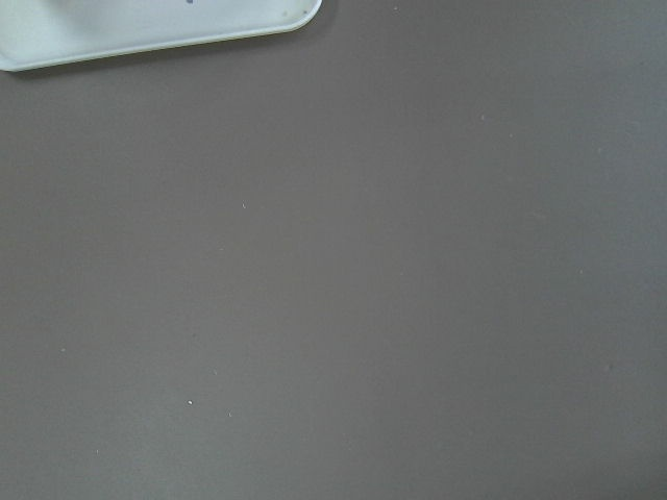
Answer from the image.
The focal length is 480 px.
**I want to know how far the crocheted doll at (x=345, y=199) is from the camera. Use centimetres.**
Crocheted doll not visible.

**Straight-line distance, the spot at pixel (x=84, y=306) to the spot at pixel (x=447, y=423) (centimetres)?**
33.4 centimeters.

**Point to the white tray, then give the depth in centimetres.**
(x=156, y=25), 40.4 centimeters

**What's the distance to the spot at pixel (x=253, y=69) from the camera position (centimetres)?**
40.4 centimeters.

